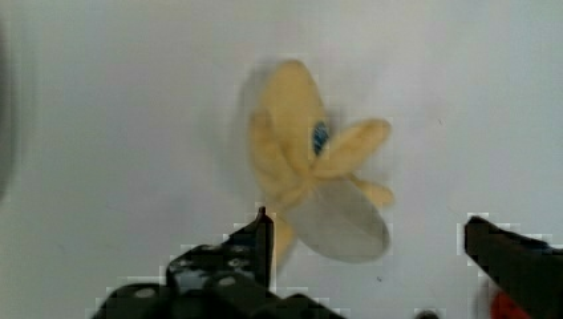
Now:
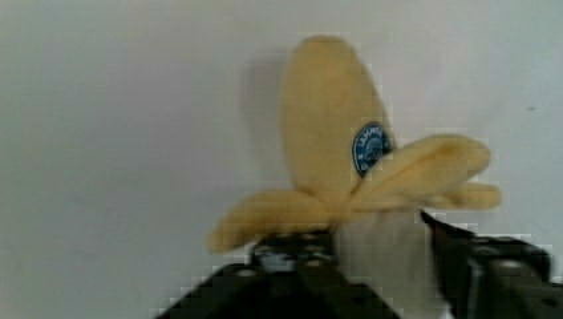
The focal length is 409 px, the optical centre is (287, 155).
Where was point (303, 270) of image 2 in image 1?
on the gripper
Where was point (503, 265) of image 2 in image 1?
on the gripper
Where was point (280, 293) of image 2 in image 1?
on the gripper
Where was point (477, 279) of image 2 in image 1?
on the gripper
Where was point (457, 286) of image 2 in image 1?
on the gripper
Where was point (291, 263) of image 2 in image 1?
on the gripper
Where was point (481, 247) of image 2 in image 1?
on the gripper
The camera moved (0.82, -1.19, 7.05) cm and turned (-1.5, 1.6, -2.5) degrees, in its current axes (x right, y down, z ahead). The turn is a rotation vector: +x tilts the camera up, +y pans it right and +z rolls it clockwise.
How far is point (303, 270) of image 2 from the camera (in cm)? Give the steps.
Match in image 1: it moves with the camera, so can't triangulate
Depth by eye ≈ 10.9 cm
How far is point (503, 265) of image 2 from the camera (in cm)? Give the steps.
Match in image 1: it moves with the camera, so can't triangulate
Depth by eye ≈ 11.6 cm
